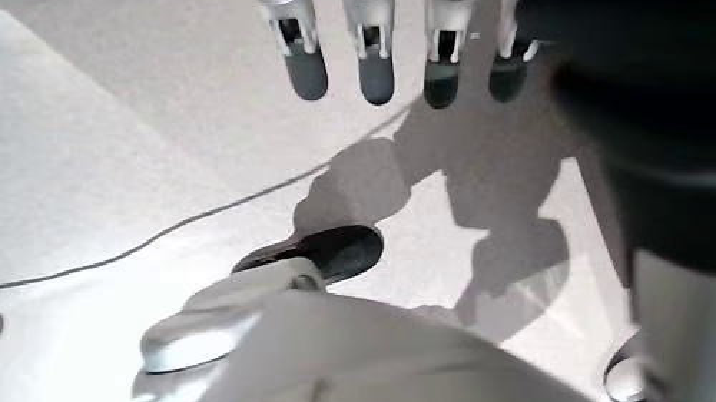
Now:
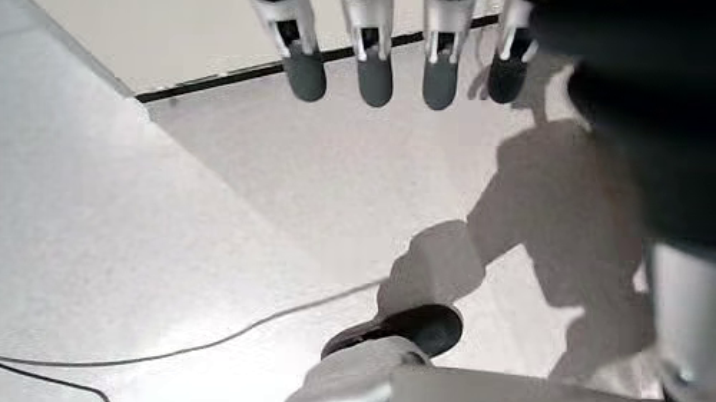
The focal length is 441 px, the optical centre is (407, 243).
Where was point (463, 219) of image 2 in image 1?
[389, 137]
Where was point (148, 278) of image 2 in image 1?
[18, 199]
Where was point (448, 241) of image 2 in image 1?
[372, 160]
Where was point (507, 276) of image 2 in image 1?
[431, 197]
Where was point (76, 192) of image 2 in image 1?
out of view
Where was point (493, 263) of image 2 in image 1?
[418, 184]
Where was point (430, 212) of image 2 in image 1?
[348, 127]
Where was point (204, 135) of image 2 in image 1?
[71, 26]
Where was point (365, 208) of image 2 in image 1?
[275, 121]
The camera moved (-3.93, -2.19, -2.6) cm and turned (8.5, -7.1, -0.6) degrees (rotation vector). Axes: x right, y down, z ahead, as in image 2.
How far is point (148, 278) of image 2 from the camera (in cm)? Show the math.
In image 1: (18, 199)
Lens distortion: too large to triangulate
Depth by eye ≈ 67.5 cm
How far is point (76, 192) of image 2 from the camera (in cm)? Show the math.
In image 1: out of view, so can't triangulate
Depth by eye ≈ 69.5 cm
